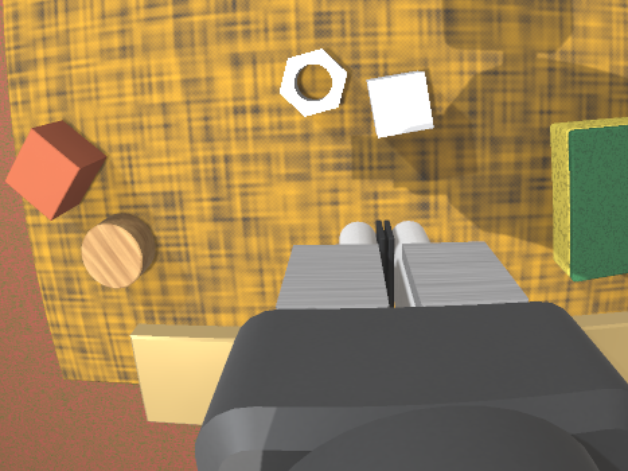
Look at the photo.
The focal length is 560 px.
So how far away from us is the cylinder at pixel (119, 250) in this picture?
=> 0.312 m.
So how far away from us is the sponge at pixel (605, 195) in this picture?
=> 0.273 m.
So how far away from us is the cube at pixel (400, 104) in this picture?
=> 0.272 m.
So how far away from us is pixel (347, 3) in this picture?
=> 0.285 m.
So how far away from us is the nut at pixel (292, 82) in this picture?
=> 0.284 m.
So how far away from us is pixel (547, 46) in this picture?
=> 0.283 m.
